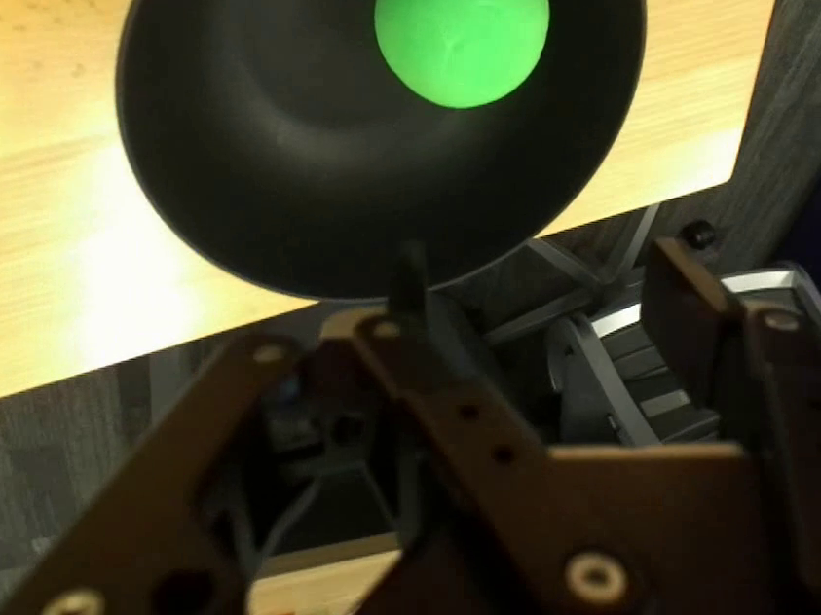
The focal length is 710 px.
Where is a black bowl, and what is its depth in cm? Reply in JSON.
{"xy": [304, 168], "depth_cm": 29.7}
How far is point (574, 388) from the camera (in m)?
1.33
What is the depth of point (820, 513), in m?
0.07
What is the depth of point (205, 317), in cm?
35.4
